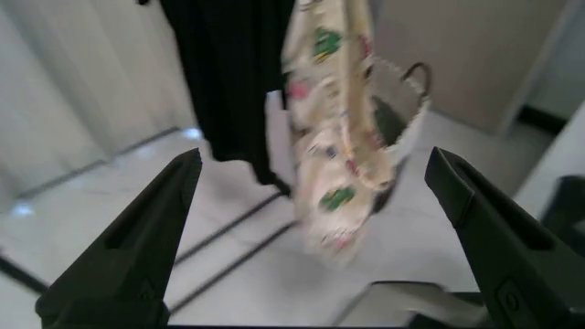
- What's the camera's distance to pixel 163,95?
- 55.3 inches.
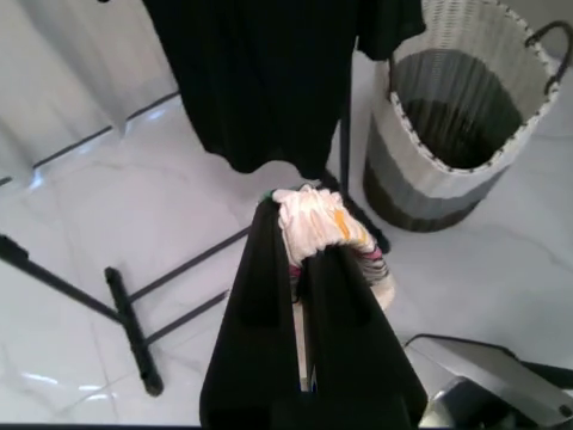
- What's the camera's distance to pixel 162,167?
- 52.3 inches.
